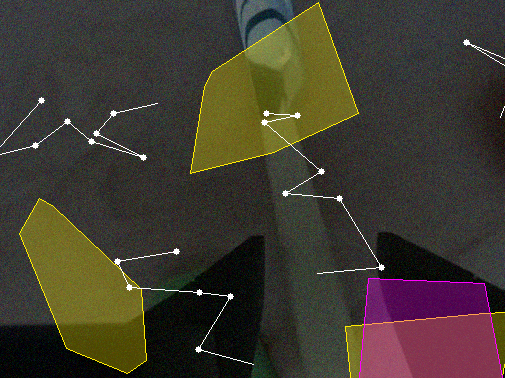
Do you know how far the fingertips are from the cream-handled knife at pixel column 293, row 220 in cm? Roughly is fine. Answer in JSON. {"estimate_cm": 1}
